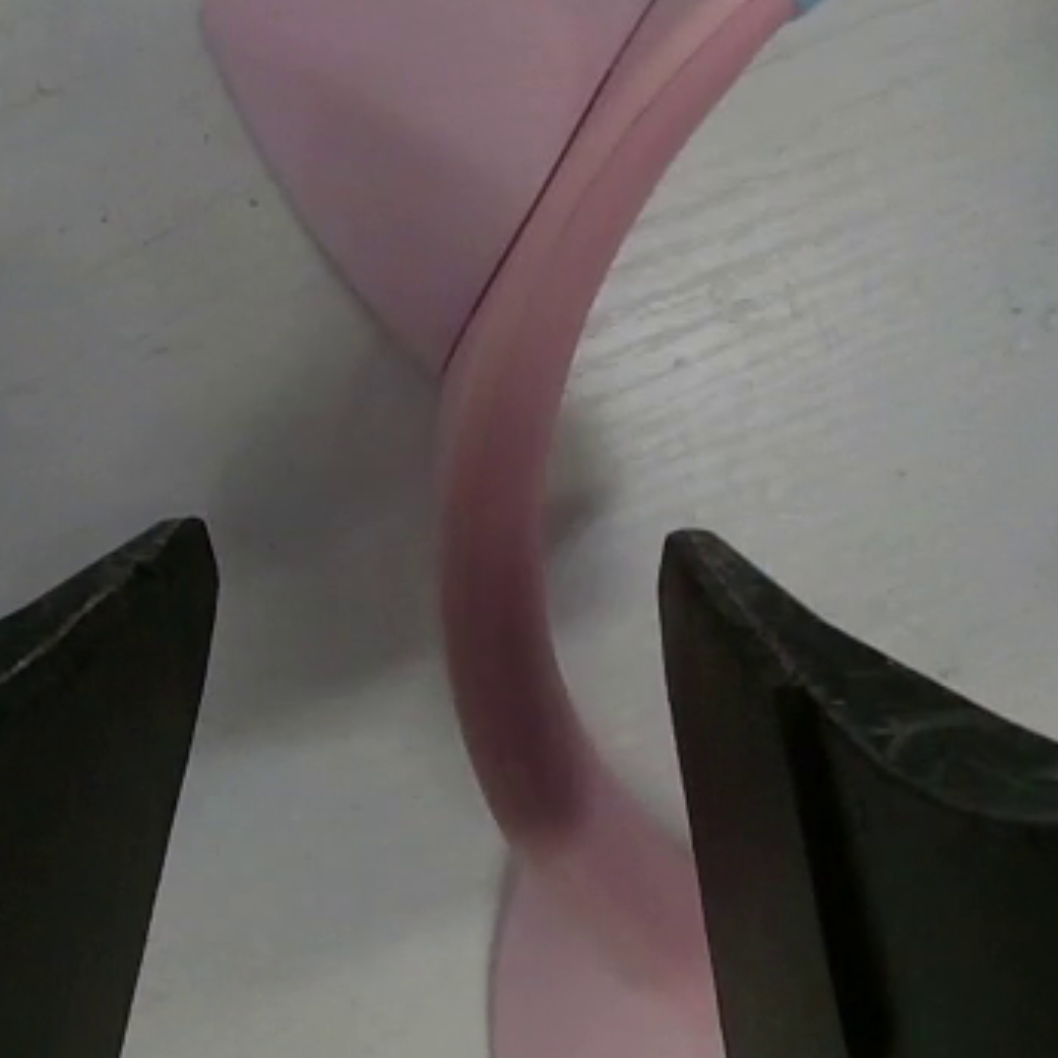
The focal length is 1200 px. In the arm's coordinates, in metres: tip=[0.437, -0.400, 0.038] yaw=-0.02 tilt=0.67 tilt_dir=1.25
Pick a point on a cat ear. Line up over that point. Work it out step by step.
Cat ear: pixel (413, 92)
Going straight down, the gripper lands at: (431, 551)
Gap right in the image ≈ 0.000 m
Gap up in the image ≈ 0.055 m
Image right, in the arm's axes = (cos(yaw), sin(yaw)) = (cos(-0.02), sin(-0.02)) = (1.000, -0.020)
Image up, in the arm's axes = (-sin(yaw), cos(yaw)) = (0.020, 1.000)
Move = gap right · image right + gap up · image up = 0.000 · (1.000, -0.020) + 0.055 · (0.020, 1.000) = (0.001, 0.055) m
Target = tip + move = (0.437, -0.400) + (0.001, 0.055) = (0.438, -0.345) m
Distance to move = √(0.001² + 0.055²) = 0.055 m
Already lined up (within 0.02 m)? 0.055 ≥ 0.02, so no
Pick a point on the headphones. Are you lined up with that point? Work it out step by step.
Headphones: pixel (468, 117)
Going straight down, the gripper lands at: (431, 551)
Gap right in the image ≈ 0.006 m
Gap up in the image ≈ 0.052 m
Image right, in the arm's axes = (cos(yaw), sin(yaw)) = (cos(-0.02), sin(-0.02)) = (1.000, -0.020)
Image up, in the arm's axes = (-sin(yaw), cos(yaw)) = (0.020, 1.000)
Move = gap right · image right + gap up · image up = 0.006 · (1.000, -0.020) + 0.052 · (0.020, 1.000) = (0.007, 0.052) m
Target = tip + move = (0.437, -0.400) + (0.007, 0.052) = (0.444, -0.348) m
Distance to move = √(0.007² + 0.052²) = 0.052 m
Lined up (within 0.02 m)? 0.052 ≥ 0.02, so no
